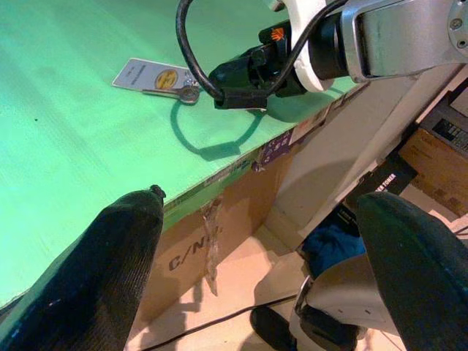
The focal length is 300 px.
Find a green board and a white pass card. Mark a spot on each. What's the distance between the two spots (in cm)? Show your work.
Green board: at (80, 124), depth ≈ 26.1 cm
White pass card: at (149, 74), depth ≈ 31.5 cm
Difference in the image plane ≈ 7.9 cm
Depth difference = 31.5 - 26.1 = 5.4 cm
Distance = √(difference in the image plane² + depth difference²) = √(7.9² + 5.4²) = 9.6 cm
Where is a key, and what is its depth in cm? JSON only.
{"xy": [178, 92], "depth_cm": 30.0}
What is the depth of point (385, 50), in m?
0.198
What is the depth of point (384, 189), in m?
0.899
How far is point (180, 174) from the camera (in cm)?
24.8
